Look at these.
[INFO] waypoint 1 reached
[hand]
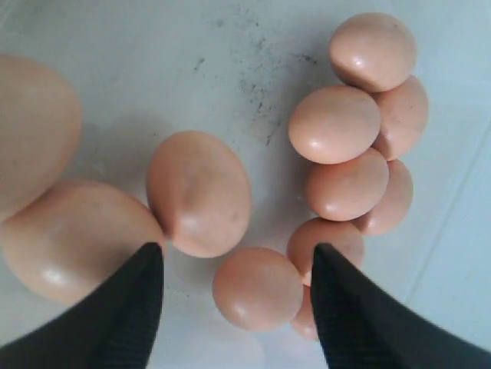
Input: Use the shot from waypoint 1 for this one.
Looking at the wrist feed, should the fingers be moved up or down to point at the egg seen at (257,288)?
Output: Down.
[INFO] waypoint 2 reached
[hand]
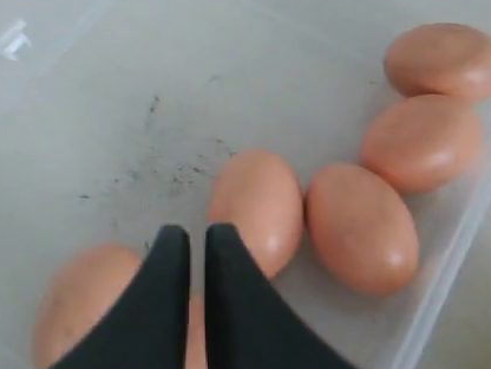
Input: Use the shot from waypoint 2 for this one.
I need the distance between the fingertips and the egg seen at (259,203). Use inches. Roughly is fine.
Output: 5 inches.
